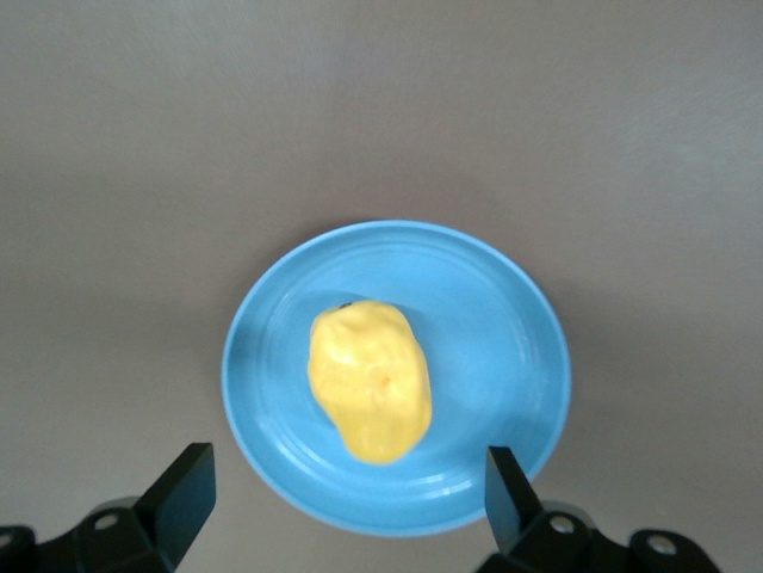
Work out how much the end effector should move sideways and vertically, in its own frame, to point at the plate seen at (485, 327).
2.8 in to the right; 1.0 in up
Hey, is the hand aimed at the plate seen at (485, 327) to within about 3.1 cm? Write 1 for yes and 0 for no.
0
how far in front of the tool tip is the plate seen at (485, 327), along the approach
4.2 in
